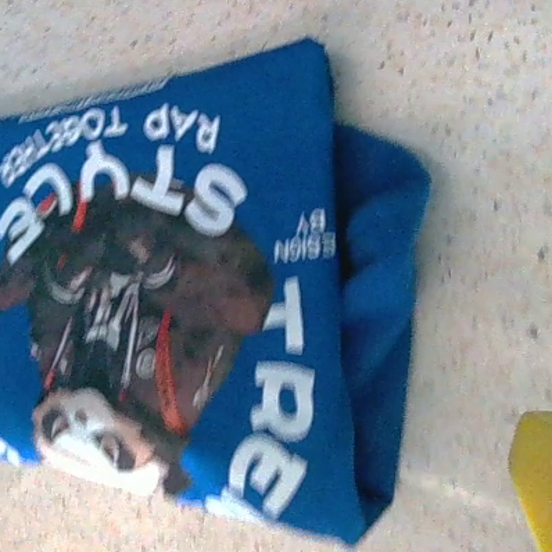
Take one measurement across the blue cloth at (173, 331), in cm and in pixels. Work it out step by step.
Actual size ≈ 19.0 cm
Opposite edges: (156, 487), (202, 72)
Size in pixels = √((202 - 156)² + (487 - 72)²) = 418 px
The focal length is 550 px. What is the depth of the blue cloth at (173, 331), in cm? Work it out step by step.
Depth = focal length × actual size / size in pixels = 550 × 19.0 / 418 = 25.0 cm
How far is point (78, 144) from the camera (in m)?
0.28
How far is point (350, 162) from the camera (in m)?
0.23
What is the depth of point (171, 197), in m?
0.26
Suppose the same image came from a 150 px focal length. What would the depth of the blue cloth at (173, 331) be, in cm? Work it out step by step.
Depth = focal length × actual size / size in pixels = 150 × 19.0 / 418 = 6.8 cm
